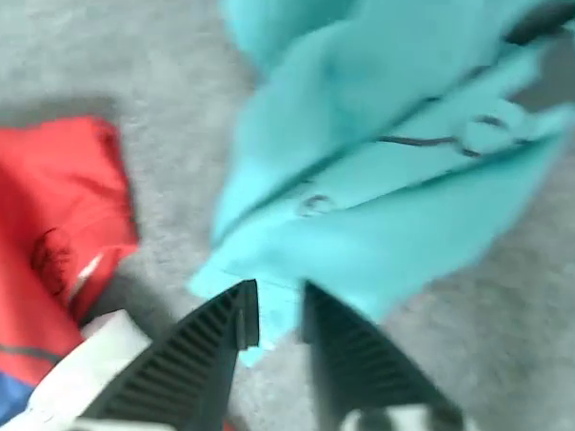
what is distance of point (73, 246) to the camera
Options: 19 cm | 11 cm
Answer:
19 cm
What is the distance between the camera and point (150, 208)?
Options: 21 cm | 42 cm | 10 cm
Answer:
21 cm
Point (272, 197) and point (0, 275): distance?
Options: 12 cm | 6 cm | 21 cm
Answer:
12 cm
